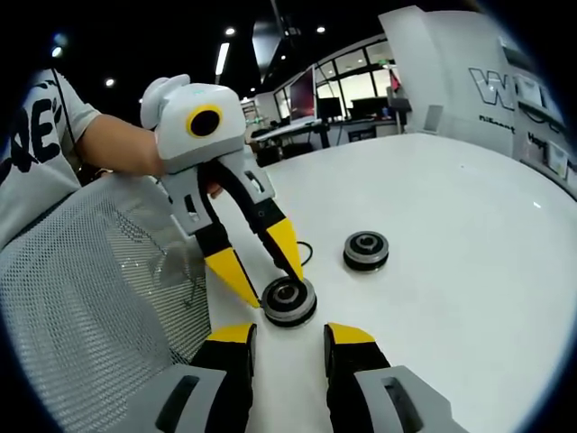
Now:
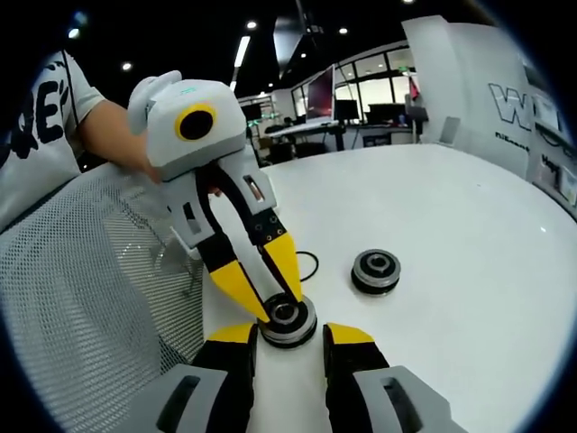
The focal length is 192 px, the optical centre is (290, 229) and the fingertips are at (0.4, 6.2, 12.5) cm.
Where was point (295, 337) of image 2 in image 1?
[296, 315]
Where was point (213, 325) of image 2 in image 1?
[213, 324]
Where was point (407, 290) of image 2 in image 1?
[396, 268]
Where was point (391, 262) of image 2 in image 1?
[379, 241]
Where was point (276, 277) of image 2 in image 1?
[277, 261]
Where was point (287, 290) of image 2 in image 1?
[289, 270]
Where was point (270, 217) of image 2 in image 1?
[270, 205]
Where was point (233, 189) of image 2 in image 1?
[234, 183]
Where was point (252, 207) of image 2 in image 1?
[254, 196]
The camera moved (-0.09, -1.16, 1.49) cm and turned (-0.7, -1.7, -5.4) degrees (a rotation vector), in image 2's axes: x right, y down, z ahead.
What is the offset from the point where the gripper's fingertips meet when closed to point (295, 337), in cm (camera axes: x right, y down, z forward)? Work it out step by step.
In image 1: (296, 315)
Lens distortion: too large to triangulate
Estimated depth ≈ 10.8 cm
Right of the camera ≈ 0.3 cm
Down from the camera ≈ 6.9 cm
From the fingertips = (right, down, depth) - fingertips = (0.3, 6.9, 10.8) - (0.4, 6.2, 12.5) = (-0.1, 0.7, -1.7) cm
If I closed now, would that point be between the fingertips? yes
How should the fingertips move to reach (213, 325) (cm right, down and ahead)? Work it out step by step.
In image 1: (213, 324)
Lens distortion: too large to triangulate
Estimated depth ≈ 14.0 cm
Right of the camera ≈ -6.6 cm
Down from the camera ≈ 8.2 cm
From the fingertips = (right, down, depth) - fingertips = (-6.6, 8.2, 14.0) - (0.4, 6.2, 12.5) = (-7.0, 2.0, 1.5) cm
If I closed now, would that point be between the fingertips? no
